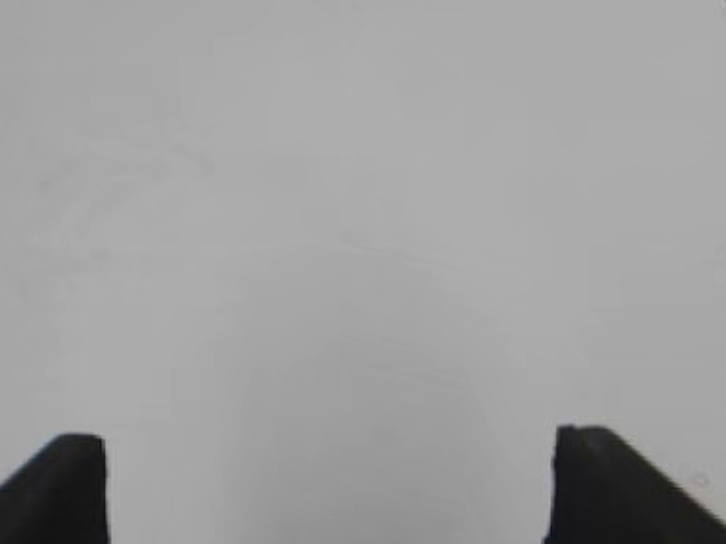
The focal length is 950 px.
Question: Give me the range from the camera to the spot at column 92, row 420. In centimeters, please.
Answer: around 38.6 centimeters

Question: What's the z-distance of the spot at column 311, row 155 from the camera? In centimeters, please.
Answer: around 48.6 centimeters

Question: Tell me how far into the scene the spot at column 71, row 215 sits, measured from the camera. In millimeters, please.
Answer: around 450 millimeters

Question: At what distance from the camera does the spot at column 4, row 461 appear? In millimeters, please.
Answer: around 372 millimeters

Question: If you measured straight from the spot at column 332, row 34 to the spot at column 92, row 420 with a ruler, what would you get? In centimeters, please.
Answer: around 26.9 centimeters

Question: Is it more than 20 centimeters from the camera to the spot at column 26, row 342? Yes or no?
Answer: yes

